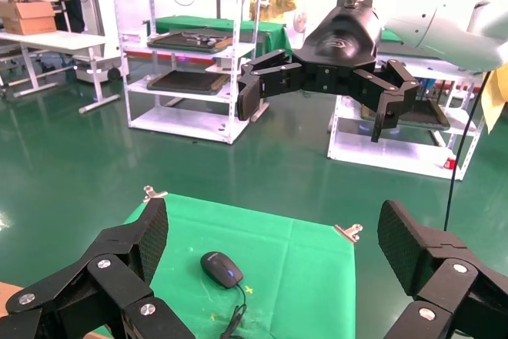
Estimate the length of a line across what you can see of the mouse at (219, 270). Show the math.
True size ≈ 5.4 cm
Endpoints: (212, 278), (230, 259)
Size in the image = √((230 − 212)² + (278 − 259)²) = 26 px
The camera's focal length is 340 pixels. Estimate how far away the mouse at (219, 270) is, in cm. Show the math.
Depth = focal length × true size / size in the image = 340 × 5.4 / 26 = 70.6 cm
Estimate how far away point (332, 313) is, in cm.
66.1
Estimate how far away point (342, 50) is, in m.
0.329
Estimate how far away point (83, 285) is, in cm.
10.5
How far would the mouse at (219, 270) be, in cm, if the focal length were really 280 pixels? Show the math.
Depth = focal length × true size / size in the image = 280 × 5.4 / 26 = 58.2 cm
